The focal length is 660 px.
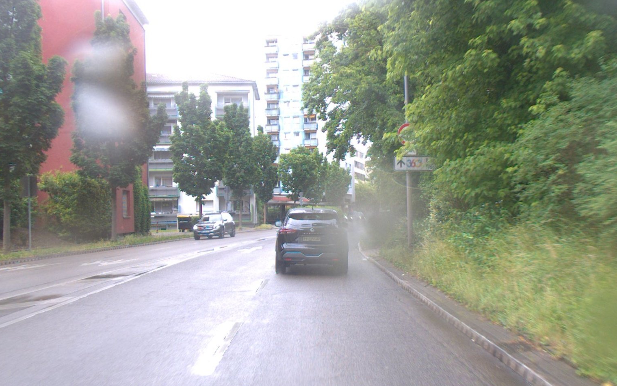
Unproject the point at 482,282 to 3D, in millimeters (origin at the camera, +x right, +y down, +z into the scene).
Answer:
(2850, 1392, 10579)

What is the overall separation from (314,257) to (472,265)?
183 inches

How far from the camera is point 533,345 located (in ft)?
22.9

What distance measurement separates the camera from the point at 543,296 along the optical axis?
26.6ft

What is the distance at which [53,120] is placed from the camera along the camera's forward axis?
26.6m

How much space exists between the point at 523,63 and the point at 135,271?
1138 cm

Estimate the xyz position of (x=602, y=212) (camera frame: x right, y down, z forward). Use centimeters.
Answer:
(357, 23, 779)

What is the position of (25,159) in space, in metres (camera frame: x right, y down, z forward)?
(-10.49, -1.18, 24.93)

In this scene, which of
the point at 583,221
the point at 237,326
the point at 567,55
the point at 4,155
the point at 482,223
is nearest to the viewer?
the point at 237,326

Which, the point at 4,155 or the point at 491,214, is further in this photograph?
the point at 4,155

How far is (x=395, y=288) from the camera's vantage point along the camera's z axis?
13947mm

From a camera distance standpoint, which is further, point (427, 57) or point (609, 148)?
point (427, 57)

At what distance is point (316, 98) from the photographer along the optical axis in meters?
28.4

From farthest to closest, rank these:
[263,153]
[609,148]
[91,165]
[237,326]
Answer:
1. [263,153]
2. [91,165]
3. [237,326]
4. [609,148]

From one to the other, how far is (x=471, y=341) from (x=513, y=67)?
7831 millimetres

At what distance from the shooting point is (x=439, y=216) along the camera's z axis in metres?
20.1

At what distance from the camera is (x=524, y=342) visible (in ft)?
23.5

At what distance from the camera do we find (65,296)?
1276 cm

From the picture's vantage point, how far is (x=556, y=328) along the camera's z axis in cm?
676

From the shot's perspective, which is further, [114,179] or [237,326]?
[114,179]

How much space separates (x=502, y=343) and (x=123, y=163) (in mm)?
29605

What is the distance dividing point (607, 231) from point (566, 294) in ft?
7.90

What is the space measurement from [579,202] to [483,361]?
137 inches
